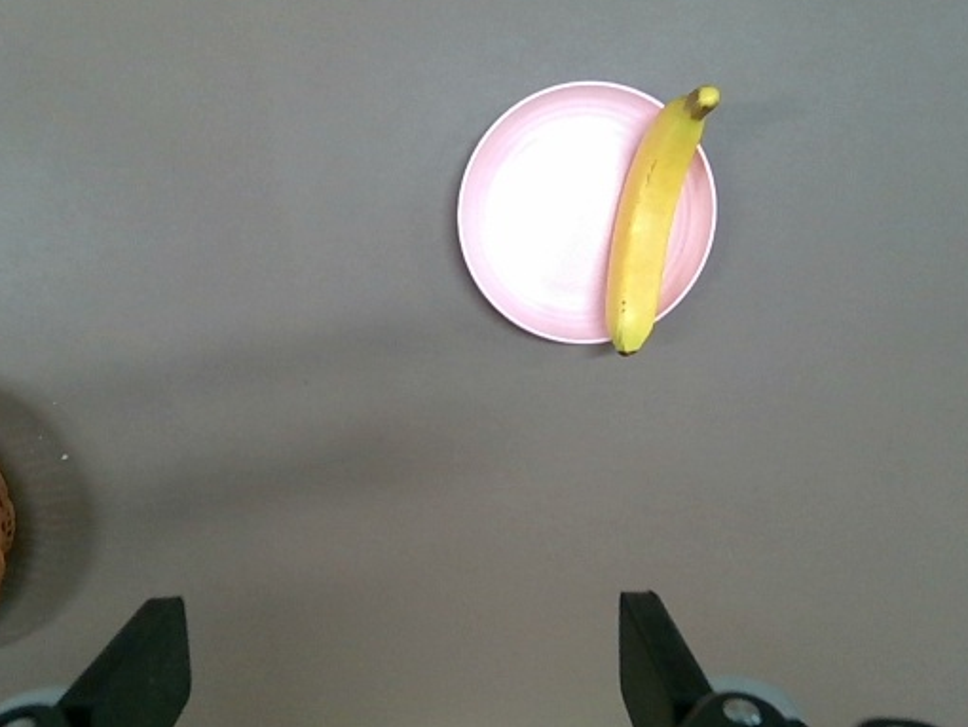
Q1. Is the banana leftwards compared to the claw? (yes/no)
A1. no

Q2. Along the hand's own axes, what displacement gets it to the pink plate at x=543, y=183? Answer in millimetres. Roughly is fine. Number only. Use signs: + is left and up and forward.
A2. -85, +132, +421

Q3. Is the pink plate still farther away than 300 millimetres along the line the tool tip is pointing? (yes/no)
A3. yes

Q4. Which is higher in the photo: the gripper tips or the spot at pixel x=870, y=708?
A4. the gripper tips

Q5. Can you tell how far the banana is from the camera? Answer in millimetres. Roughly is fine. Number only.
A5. 520

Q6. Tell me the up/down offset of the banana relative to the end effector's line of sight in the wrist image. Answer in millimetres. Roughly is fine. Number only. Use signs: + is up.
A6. +141

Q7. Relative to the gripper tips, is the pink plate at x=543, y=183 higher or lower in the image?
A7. higher

